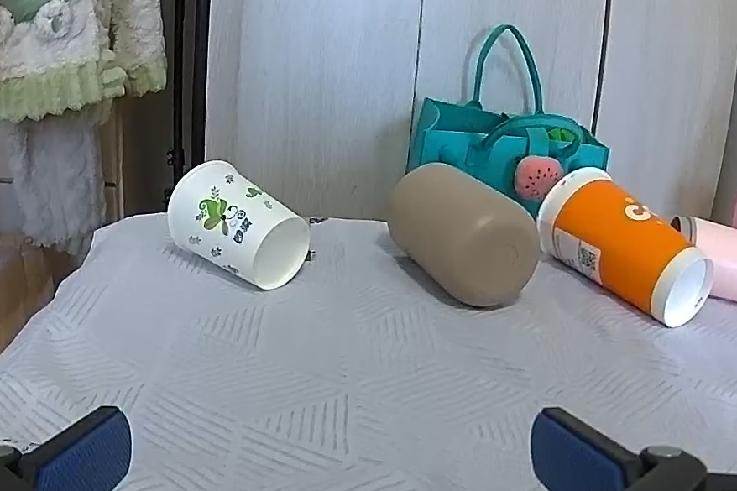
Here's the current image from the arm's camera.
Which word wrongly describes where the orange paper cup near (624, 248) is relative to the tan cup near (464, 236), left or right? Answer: Left.
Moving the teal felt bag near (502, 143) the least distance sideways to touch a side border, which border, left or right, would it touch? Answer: Right.
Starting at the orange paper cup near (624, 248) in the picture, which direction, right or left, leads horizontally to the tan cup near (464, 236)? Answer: Left.
